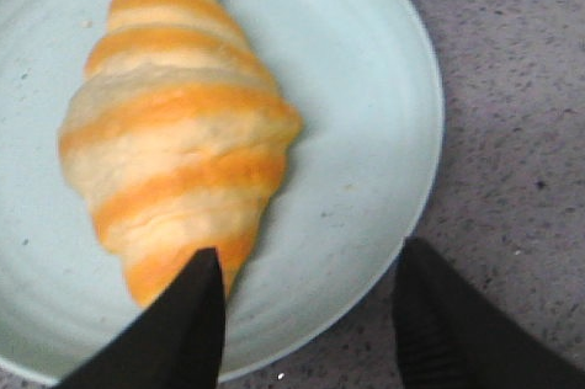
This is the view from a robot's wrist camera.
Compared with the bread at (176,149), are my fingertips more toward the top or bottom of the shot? bottom
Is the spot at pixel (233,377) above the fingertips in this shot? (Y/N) N
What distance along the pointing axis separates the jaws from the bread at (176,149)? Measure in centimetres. 8.1 cm
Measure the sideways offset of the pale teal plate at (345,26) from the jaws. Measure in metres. right: 0.016 m
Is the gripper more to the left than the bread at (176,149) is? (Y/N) N
